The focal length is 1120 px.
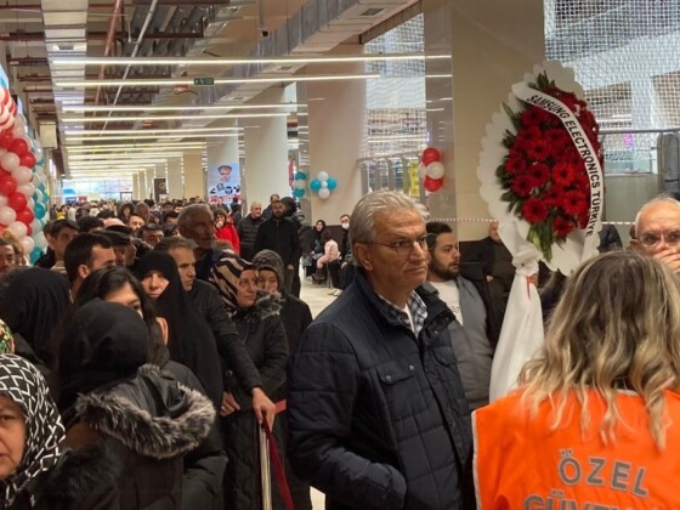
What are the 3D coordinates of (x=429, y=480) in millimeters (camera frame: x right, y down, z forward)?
(192, 484, 2415)

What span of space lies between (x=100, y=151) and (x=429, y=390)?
4175 cm

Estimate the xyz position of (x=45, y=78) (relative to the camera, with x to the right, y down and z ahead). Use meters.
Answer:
(-6.25, -3.75, 23.70)

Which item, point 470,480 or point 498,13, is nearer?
point 470,480

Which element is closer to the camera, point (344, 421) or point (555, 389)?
point (555, 389)

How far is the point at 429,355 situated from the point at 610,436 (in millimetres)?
785

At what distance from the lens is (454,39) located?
445 inches

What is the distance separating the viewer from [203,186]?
46.6m

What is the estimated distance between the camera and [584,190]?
412cm

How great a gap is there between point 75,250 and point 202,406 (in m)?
1.81

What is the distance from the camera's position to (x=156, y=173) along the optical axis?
215ft

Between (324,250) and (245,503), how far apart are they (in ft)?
43.1

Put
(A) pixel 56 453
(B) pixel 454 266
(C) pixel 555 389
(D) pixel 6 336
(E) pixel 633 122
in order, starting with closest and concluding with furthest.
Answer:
1. (C) pixel 555 389
2. (A) pixel 56 453
3. (D) pixel 6 336
4. (B) pixel 454 266
5. (E) pixel 633 122

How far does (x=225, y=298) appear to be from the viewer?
4.93 m

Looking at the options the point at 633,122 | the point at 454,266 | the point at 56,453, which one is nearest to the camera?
the point at 56,453

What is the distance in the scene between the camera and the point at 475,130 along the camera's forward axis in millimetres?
11568

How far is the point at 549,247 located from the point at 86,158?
1815 inches

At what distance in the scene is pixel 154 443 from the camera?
240cm

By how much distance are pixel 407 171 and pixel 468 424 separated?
1322 cm

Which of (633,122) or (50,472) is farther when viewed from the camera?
(633,122)

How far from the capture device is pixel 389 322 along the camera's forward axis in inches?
98.9

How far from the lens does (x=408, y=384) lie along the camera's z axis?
2.48 meters

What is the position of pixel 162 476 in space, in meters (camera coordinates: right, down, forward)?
(-0.39, 0.49, 2.46)
